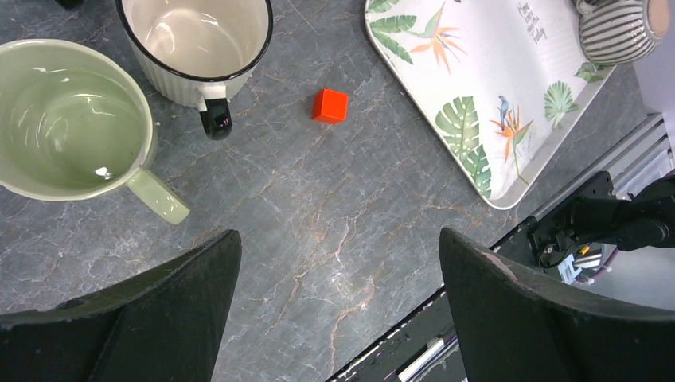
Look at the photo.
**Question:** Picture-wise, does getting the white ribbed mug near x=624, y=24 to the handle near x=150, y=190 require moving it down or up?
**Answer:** down

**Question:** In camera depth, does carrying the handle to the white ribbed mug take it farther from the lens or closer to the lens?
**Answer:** farther

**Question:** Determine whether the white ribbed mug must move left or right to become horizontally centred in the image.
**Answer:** left

